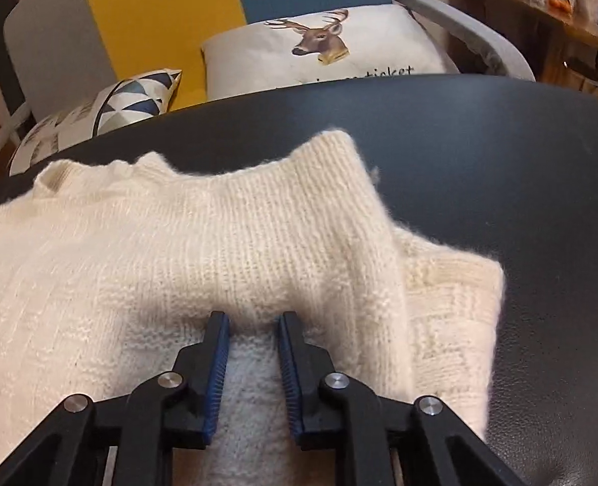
How much farther away does the surface at <140, 102> sit than the surface at <246, 446>?
Answer:
~45.6 centimetres
How far is the folded sleeve seen at <454, 289> away from the sweater seen at <160, 249>?
Answer:
~14.3 centimetres
Now find how far the surface at <269, 287> is from the surface at <140, 102>.
Answer:
~61.5 centimetres
Is the folded sleeve seen at <454, 289> nearer to the camera than the sweater seen at <160, 249>, or the other way round?
Answer:
the folded sleeve
Roughly how far is the surface at <29, 376> from the surface at <246, 446> in the actual scene?
Answer:
~12.0 centimetres
Estimate the camera's range to the surface at <489, 256>.
Answer:
~14.8 centimetres
State how much farther from the camera the surface at <224, 76> is than the surface at <269, 287>.
Answer:
~39.9 centimetres
I'd like the distance from the camera to the surface at <242, 436>.
Answer:
~9.8 centimetres
